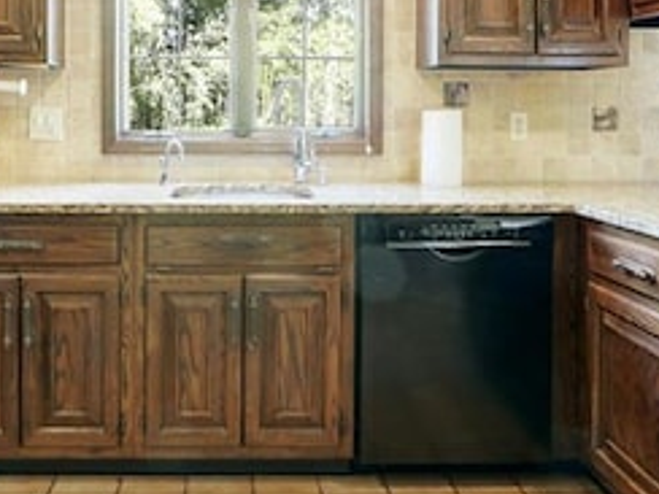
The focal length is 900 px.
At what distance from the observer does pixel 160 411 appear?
2.79m

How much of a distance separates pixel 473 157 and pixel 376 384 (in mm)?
1086

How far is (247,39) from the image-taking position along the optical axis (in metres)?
3.39

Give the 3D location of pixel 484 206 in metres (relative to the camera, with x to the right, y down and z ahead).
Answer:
(0.46, -0.13, 2.79)

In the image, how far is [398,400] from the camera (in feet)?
9.39

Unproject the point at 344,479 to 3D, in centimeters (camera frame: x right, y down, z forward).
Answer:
(3, 71, 291)

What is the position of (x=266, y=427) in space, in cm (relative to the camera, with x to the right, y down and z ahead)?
(-20, 55, 284)

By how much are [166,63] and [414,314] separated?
138cm

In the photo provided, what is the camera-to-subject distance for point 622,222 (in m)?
2.53

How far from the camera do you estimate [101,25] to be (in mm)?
3261

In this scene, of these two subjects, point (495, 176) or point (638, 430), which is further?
point (495, 176)

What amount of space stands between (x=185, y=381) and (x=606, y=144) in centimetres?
188

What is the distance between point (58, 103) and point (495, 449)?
6.35 ft

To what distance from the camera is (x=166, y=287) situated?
2.75 m

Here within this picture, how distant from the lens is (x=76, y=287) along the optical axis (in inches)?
107

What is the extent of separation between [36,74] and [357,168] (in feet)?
4.17

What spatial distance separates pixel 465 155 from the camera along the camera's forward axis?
11.5ft

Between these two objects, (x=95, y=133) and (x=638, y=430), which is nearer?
(x=638, y=430)

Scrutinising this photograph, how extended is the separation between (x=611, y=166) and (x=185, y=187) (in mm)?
1643

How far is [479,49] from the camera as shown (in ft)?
10.3
